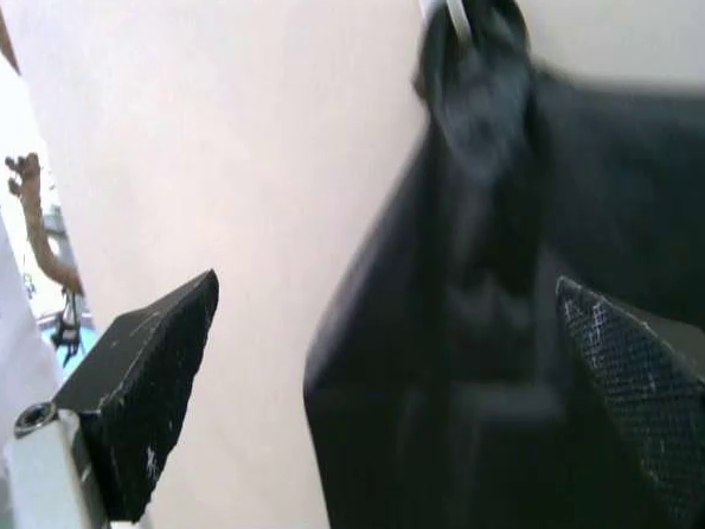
the surface at (482, 444) or the surface at (318, 341) nearer camera: The surface at (482, 444).
camera depth of the surface at (434, 392): 25 cm.
Euclidean distance the surface at (552, 126) to the surface at (482, 444): 14 cm.
